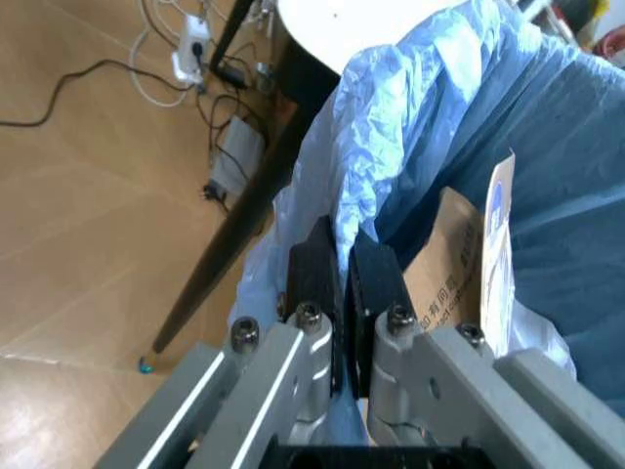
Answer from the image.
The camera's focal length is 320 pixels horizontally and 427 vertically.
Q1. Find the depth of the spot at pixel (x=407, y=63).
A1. ~120 millimeters

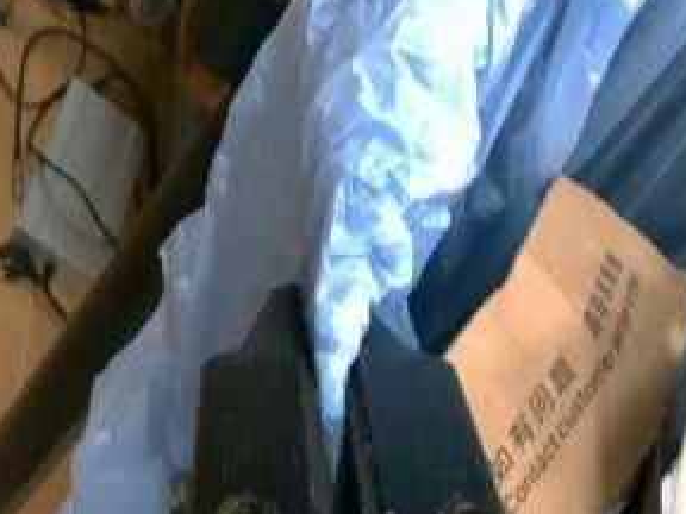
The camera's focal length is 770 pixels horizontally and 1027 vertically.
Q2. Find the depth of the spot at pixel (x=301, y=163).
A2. ~144 millimeters

